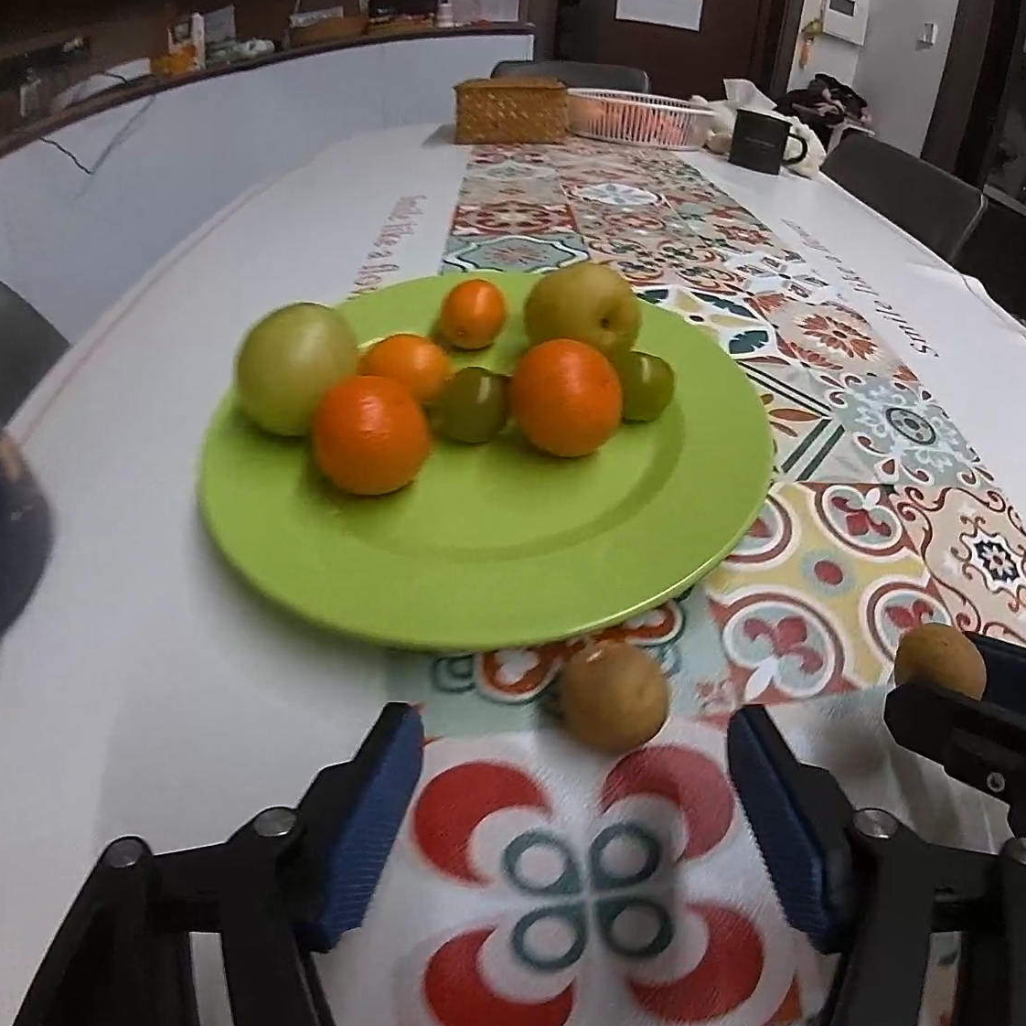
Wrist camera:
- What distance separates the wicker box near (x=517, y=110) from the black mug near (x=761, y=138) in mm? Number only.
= 356
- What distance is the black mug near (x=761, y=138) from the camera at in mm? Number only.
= 615
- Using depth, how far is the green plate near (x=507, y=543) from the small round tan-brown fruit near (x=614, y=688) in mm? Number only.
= 66
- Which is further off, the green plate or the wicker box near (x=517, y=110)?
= wicker box
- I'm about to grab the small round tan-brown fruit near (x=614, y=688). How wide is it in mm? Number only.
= 27
